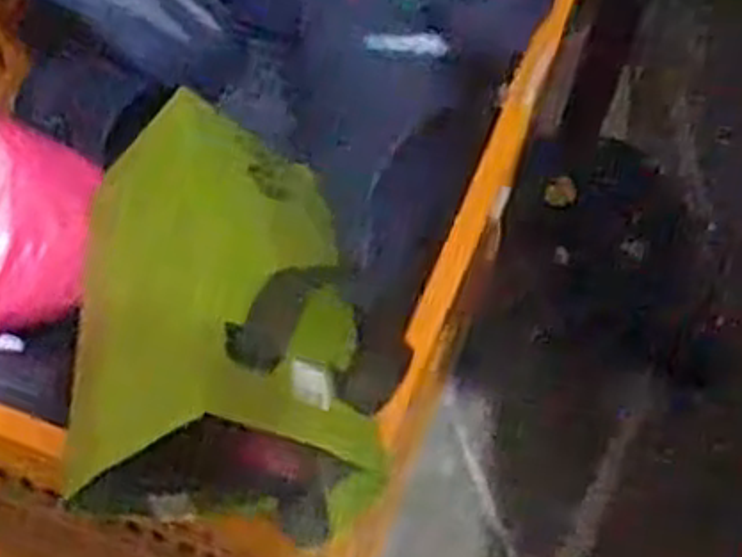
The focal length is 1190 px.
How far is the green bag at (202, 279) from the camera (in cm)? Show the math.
Endpoints: (183, 87), (183, 520)
Actual size ~ 23.3 cm
Apparent size = 520 - 87 = 433 px
Distance = focal length * actual size / apparent size = 1190 * 23.3 / 433 = 64.0 cm
